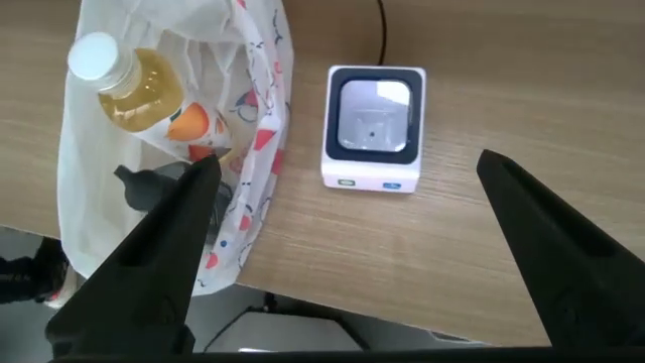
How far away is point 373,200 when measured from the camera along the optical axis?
336 mm

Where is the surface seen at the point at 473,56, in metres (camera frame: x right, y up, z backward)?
(0.169, 0.138, -0.363)

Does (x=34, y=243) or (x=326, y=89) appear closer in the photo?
(x=326, y=89)

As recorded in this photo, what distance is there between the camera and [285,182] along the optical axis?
353 millimetres

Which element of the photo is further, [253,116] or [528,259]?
[253,116]

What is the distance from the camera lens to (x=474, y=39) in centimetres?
36.8

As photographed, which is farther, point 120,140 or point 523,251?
point 120,140

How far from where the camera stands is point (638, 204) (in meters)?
0.301

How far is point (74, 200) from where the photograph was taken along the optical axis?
0.294m

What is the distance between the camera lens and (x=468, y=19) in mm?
377

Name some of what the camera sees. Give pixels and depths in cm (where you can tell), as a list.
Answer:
- scanner [373,127]: 29.4 cm
- bag [252,120]
- drink bottle [131,91]: 23.8 cm

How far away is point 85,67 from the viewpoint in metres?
0.215

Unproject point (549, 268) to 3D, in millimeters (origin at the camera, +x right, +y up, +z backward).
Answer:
(58, -22, -83)

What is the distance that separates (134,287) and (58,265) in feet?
4.590

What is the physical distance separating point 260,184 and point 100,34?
0.169 meters

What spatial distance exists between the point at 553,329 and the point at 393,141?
22.1cm

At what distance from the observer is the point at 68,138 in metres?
0.292

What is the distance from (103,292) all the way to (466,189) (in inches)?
12.64
